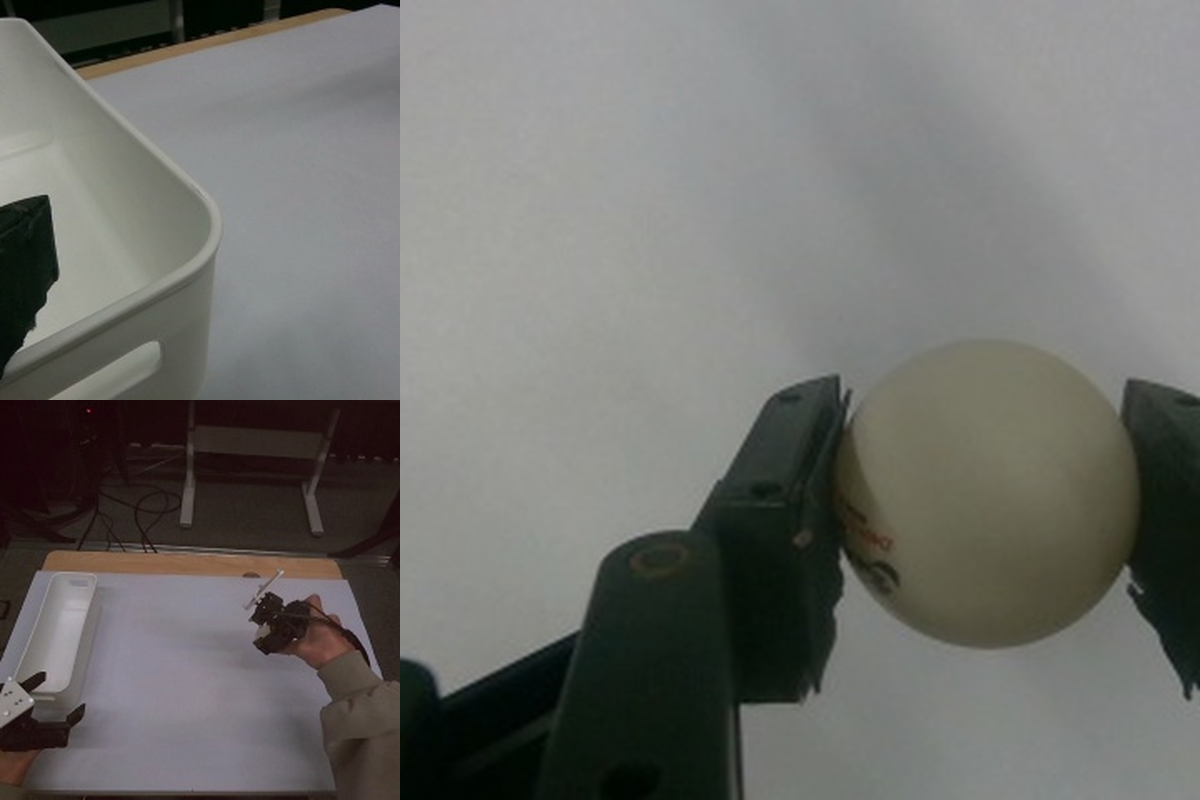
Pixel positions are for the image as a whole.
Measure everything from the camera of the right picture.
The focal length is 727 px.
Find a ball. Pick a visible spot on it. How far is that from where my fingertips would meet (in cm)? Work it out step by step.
Where the fingertips would meet: at (966, 441), depth ~ 11.2 cm
Ball: at (981, 491), depth ~ 8.2 cm
Ahead = object depth - fingertip depth = 8.2 - 11.2 = -3.0 cm
Right of the fingertips ~ -0.1 cm
Down from the fingertips ~ 0.4 cm
Total distance = sqrt(ahead**2 + right**2 + down**2) = sqrt((-3.0)**2 + (-0.1)**2 + 0.4**2) = 3.0 cm
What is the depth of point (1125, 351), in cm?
24.7
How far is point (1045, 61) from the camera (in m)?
0.245
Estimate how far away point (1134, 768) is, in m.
0.243
